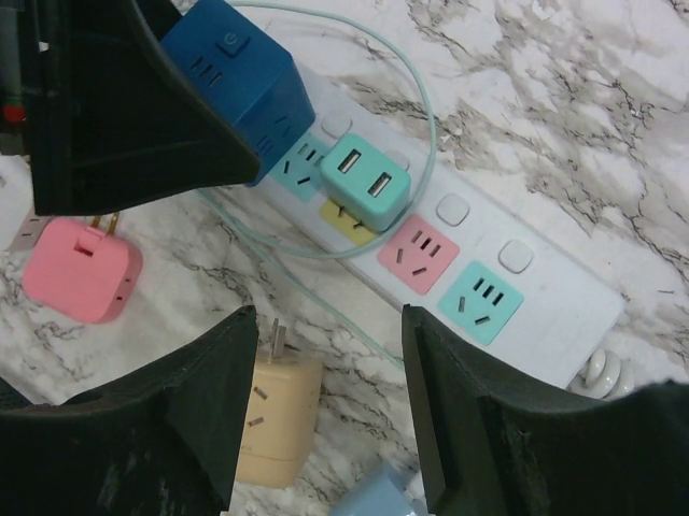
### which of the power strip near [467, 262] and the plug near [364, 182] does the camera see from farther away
power strip

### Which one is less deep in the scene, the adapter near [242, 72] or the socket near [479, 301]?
adapter

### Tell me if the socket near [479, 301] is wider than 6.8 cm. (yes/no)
No

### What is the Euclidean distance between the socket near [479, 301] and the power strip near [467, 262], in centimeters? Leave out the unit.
2.1

